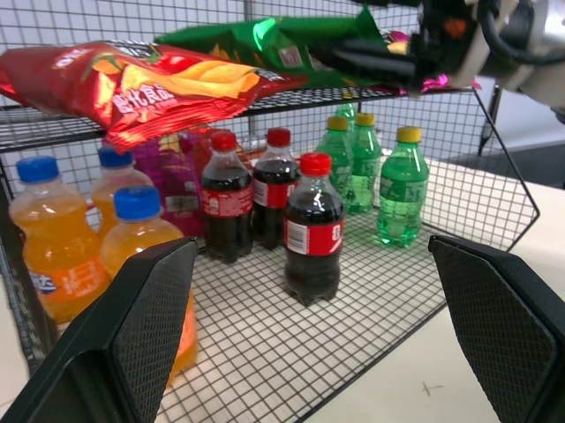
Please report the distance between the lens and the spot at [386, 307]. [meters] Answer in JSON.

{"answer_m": 0.359}

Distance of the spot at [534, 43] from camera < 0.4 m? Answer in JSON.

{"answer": true}

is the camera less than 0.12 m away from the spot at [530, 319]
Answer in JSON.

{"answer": true}

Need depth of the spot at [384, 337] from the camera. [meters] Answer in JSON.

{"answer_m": 0.319}

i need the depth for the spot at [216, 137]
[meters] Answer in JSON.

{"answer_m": 0.372}

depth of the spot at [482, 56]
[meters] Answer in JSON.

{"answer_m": 0.202}

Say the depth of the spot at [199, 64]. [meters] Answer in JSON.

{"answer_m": 0.231}

